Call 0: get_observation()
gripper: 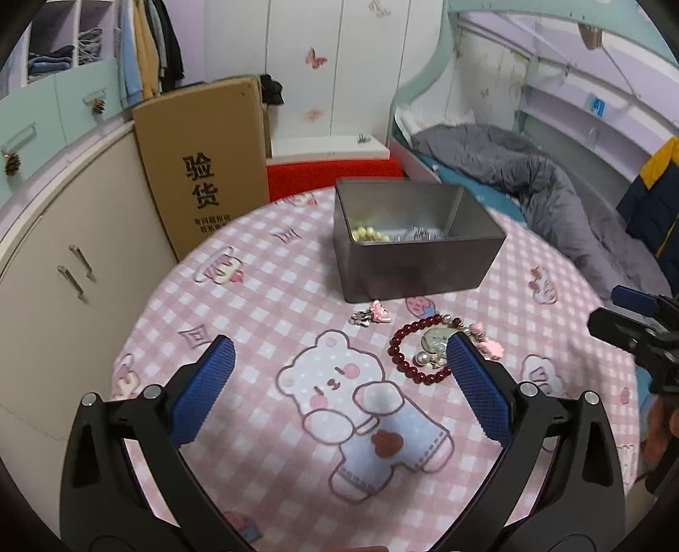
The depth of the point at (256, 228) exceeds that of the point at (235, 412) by 13.8 cm.
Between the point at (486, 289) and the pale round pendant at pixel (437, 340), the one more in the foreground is the pale round pendant at pixel (437, 340).
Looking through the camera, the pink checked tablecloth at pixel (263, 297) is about 22.1 cm away.
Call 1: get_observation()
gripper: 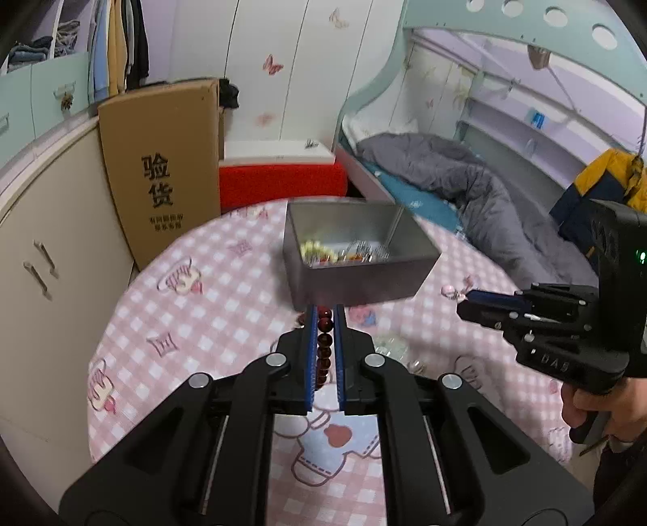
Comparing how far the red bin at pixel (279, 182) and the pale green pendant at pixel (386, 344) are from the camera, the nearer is the pale green pendant.
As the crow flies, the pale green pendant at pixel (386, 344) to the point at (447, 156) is 149.5 cm.
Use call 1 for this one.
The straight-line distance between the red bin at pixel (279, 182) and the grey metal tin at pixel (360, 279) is 119.7 cm.
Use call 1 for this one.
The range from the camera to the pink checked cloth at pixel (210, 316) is 21.1 cm.
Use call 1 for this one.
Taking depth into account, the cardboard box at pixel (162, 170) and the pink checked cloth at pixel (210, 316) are 76.8 cm apart.
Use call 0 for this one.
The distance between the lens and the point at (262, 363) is 17.8 cm.
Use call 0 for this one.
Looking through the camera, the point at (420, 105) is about 140.6 cm away.
